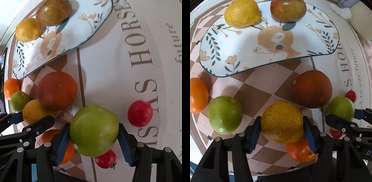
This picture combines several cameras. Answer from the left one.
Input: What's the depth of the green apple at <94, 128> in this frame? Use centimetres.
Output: 8.3 cm
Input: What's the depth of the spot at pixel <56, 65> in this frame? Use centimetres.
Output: 16.4 cm
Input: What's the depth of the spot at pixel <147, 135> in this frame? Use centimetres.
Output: 10.2 cm
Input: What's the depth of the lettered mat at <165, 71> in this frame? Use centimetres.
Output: 9.3 cm
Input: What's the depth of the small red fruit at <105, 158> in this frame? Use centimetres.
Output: 10.5 cm
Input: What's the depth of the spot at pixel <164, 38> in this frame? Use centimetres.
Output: 9.1 cm
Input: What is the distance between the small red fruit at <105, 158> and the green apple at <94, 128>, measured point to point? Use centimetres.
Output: 5.9 cm
